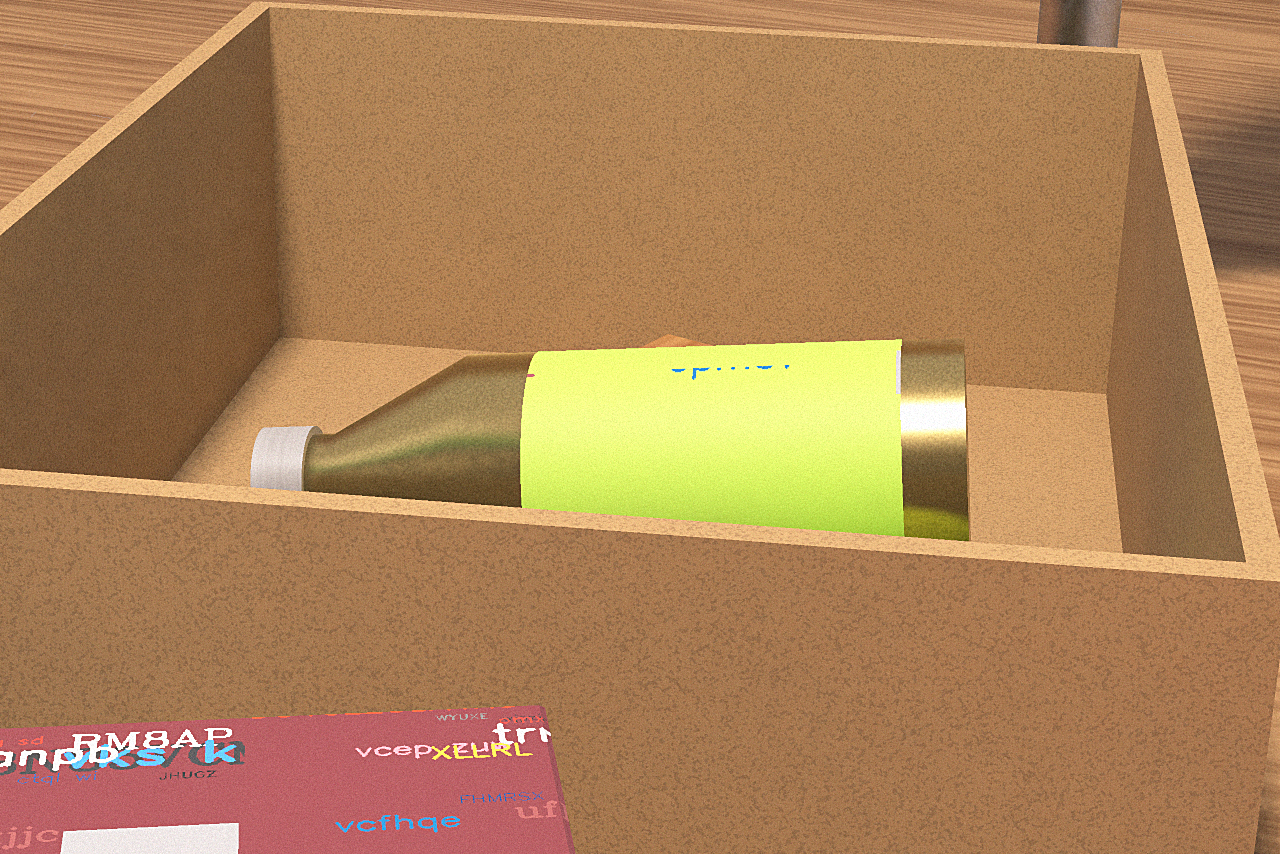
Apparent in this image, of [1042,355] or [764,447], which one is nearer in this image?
[764,447]

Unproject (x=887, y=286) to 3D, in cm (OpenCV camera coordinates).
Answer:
(8.3, -4.7, 86.0)

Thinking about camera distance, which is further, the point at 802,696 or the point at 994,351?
the point at 994,351

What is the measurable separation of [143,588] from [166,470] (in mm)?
289

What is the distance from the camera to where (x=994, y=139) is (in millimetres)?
837

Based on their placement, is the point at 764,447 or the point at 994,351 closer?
the point at 764,447

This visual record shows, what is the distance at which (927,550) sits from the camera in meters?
0.47

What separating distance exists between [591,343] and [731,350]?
26.2 centimetres

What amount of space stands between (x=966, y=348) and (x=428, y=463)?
0.30 meters

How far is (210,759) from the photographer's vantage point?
11.47 inches

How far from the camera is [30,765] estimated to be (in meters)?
0.29

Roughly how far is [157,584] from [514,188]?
1.295 ft

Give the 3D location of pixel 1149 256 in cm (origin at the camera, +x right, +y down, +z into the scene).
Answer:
(14.5, -4.8, 72.7)

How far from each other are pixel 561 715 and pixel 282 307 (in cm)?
42.9

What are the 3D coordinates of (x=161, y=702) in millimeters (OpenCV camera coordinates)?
(-93, 54, 498)

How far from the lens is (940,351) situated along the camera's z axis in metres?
0.61

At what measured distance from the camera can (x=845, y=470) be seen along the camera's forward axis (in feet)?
1.96

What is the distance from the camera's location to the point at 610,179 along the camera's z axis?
85.9cm

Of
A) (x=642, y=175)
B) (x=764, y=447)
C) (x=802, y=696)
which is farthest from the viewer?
(x=642, y=175)

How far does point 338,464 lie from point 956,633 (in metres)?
0.21

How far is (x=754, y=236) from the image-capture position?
86.0cm

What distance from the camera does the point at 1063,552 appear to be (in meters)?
0.47

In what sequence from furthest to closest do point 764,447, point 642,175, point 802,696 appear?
point 642,175
point 764,447
point 802,696
